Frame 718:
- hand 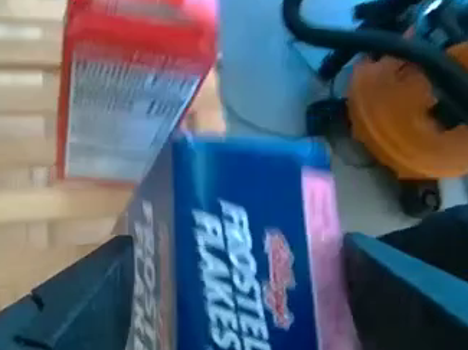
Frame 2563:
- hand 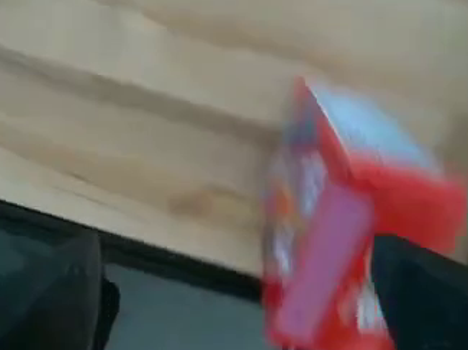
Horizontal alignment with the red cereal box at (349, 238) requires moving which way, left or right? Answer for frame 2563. Right.
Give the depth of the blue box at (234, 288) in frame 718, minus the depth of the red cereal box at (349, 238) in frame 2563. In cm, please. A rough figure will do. -5 centimetres.
